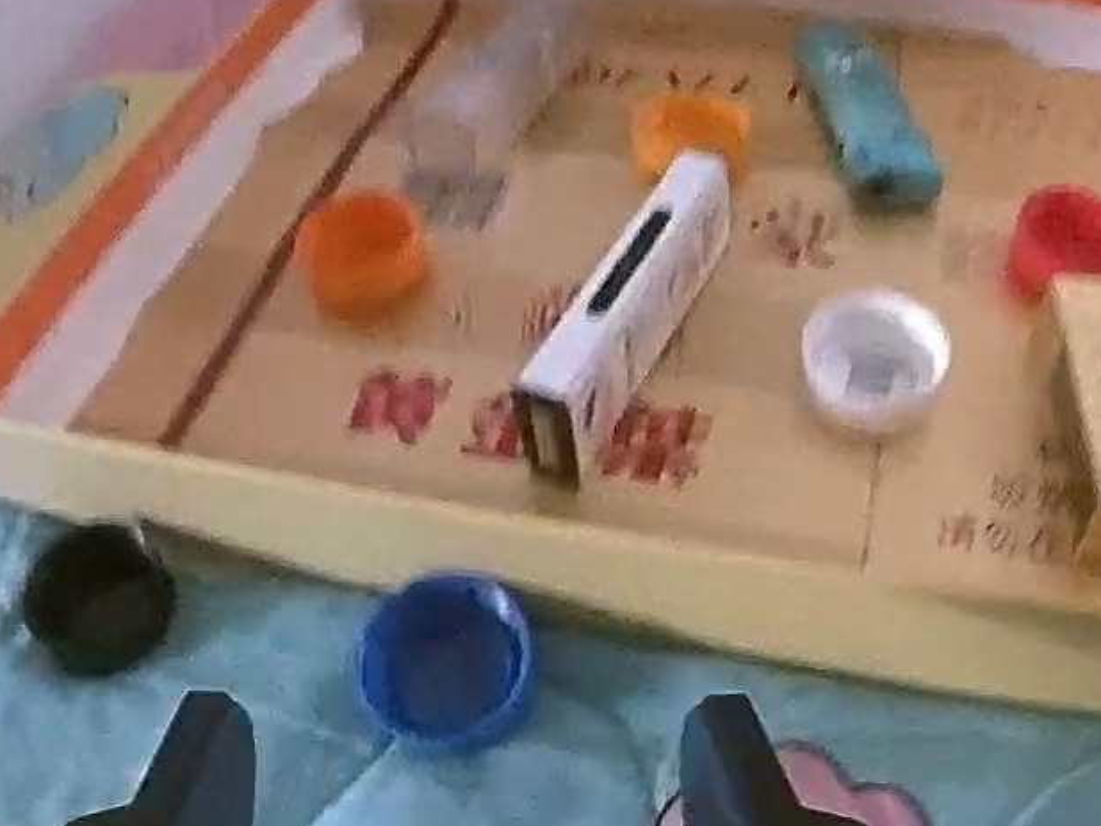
In reality, the blue cap at <451, 648> is 1.2in wide.
The range from the camera to the blue cap at <451, 648> is 7.5in.
